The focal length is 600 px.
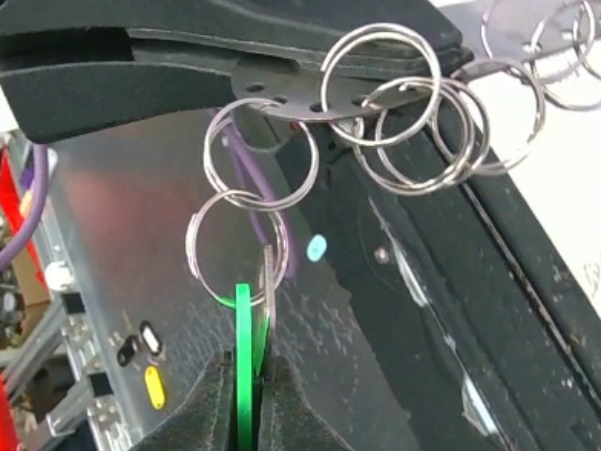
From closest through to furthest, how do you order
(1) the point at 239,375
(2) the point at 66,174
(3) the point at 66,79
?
(1) the point at 239,375 → (3) the point at 66,79 → (2) the point at 66,174

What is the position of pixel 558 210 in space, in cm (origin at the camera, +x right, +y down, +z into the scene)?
(15.5, -0.8, 36.7)

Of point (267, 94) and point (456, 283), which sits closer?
point (267, 94)

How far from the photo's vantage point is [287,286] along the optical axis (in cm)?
52.1

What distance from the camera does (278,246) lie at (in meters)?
0.514

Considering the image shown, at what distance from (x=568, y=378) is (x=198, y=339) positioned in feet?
1.191

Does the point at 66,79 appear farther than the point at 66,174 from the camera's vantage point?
No

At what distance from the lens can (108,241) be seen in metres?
0.732

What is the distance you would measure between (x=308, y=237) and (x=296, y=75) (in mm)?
366

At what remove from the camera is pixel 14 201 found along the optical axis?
57.92 inches

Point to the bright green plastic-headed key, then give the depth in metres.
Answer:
(243, 330), 0.107 metres

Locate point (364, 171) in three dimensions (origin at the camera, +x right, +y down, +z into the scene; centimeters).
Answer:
(4.8, -4.0, 46.4)

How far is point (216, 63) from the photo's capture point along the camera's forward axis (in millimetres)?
149

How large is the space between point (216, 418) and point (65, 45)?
0.377 ft

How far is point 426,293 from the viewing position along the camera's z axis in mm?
428

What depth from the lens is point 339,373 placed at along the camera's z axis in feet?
1.575

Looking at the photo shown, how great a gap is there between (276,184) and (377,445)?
23.3 centimetres

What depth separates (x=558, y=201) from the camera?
0.367 m
